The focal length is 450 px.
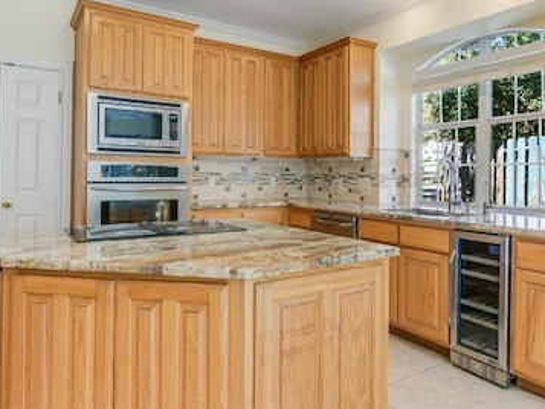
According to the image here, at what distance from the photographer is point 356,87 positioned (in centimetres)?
422

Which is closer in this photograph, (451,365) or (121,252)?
(121,252)

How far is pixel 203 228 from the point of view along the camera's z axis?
2470 mm

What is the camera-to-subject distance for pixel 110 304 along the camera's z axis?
5.40ft

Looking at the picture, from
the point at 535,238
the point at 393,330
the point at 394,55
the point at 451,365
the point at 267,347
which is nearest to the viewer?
the point at 267,347

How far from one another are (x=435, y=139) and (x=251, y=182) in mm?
2040

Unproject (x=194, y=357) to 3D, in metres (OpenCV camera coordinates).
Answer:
(-0.25, 0.50, 1.59)

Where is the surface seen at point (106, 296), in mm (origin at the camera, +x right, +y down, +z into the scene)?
(-552, 304, 1649)

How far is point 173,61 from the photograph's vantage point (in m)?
3.90

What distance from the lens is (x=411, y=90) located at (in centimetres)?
432

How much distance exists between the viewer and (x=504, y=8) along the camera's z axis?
9.75 feet

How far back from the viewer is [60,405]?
1728 millimetres

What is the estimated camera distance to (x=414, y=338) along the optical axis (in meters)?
3.26

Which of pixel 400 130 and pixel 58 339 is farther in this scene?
pixel 400 130

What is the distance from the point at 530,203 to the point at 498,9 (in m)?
1.46

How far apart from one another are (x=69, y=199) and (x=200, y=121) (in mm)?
1310

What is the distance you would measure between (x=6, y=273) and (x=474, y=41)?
147 inches

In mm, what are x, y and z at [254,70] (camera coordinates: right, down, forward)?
(-177, -1393, 4659)

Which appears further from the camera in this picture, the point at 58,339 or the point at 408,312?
the point at 408,312

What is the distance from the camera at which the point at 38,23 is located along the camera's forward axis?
390 cm

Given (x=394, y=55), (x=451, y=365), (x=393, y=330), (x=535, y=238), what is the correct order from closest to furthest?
(x=535, y=238), (x=451, y=365), (x=393, y=330), (x=394, y=55)

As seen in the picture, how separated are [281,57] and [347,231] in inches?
83.7

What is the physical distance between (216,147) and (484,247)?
2742 millimetres
